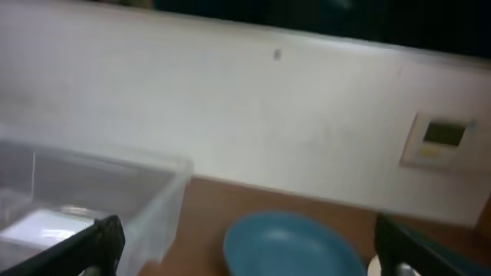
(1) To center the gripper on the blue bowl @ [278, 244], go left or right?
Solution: right
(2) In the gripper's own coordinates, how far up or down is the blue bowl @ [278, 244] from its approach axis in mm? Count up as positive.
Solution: -275
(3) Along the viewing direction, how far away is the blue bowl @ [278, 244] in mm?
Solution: 427
